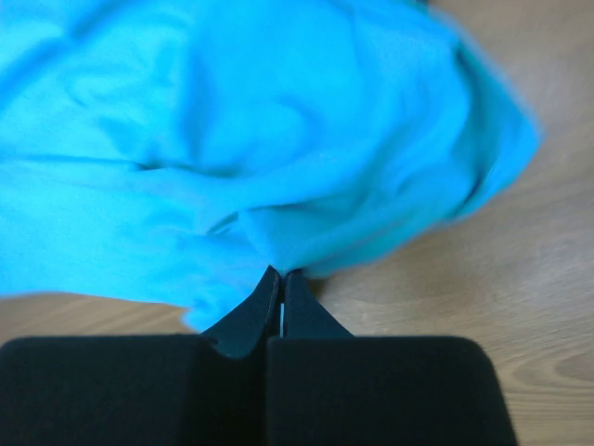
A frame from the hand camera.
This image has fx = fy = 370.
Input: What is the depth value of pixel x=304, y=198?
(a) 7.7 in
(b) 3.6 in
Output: a
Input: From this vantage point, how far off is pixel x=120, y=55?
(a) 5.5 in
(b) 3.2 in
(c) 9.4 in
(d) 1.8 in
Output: c
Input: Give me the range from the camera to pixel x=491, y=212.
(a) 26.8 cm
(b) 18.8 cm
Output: b
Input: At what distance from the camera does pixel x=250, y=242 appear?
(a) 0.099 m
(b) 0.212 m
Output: b
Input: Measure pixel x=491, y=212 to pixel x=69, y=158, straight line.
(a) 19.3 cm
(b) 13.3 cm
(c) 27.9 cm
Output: c
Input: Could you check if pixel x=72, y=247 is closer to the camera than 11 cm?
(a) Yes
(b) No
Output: b
